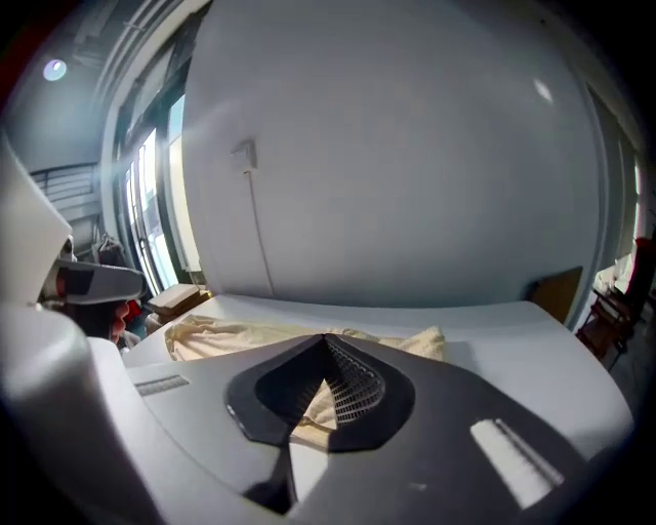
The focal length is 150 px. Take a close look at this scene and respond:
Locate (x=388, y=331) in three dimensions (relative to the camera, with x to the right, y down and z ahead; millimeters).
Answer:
(139, 163, 313)

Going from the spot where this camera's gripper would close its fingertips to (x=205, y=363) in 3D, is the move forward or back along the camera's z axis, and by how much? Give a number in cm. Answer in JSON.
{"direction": "back", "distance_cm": 5.2}

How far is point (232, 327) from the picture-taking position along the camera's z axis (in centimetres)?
36.2

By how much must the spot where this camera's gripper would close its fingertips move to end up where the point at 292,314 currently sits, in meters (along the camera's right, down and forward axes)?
(-0.094, 0.110, 0.327)

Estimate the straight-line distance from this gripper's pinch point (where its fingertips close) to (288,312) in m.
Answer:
0.372

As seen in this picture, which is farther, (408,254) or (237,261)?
(237,261)

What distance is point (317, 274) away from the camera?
1.698ft

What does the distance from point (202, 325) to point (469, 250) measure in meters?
0.835

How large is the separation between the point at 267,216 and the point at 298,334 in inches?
15.20

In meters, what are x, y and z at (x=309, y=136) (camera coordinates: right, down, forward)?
(-0.053, -0.363, 0.387)

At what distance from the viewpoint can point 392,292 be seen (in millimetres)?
475

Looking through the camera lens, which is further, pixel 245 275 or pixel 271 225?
pixel 245 275

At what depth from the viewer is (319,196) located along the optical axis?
1.441 ft

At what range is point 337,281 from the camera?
507mm

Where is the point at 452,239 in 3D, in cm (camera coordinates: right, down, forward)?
(37.3, -5.8, 38.3)

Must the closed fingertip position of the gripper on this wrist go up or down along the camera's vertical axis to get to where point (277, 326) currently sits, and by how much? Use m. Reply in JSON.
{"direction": "down", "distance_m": 0.124}

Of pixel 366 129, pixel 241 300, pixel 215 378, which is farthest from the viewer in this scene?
pixel 241 300

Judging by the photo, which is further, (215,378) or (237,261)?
(237,261)

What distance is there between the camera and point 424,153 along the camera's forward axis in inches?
13.05

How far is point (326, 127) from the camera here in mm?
368

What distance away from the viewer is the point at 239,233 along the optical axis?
1.783 ft

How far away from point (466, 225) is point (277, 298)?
707 mm

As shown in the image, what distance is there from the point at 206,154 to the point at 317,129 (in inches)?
18.94

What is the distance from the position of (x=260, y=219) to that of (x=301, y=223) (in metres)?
0.156

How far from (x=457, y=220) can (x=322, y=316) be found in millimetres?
478

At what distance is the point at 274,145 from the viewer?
1.362 ft

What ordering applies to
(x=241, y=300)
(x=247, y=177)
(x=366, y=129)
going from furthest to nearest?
1. (x=241, y=300)
2. (x=247, y=177)
3. (x=366, y=129)
